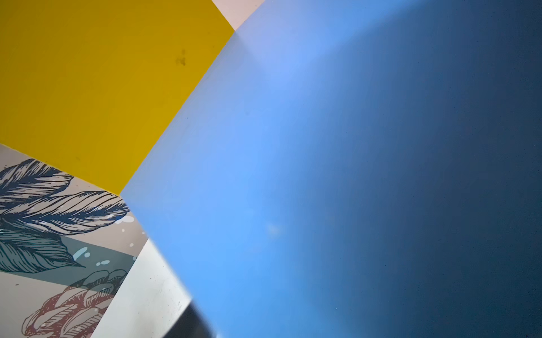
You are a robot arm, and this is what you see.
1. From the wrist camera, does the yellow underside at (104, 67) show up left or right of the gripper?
Left for the yellow underside at (104, 67).
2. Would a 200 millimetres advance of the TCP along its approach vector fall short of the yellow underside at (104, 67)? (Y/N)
N
